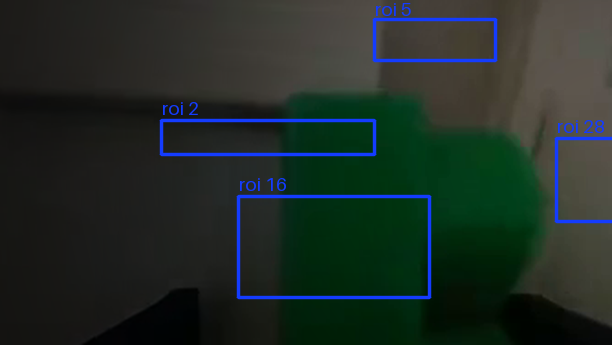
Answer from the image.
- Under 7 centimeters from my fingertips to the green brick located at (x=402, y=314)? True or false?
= True
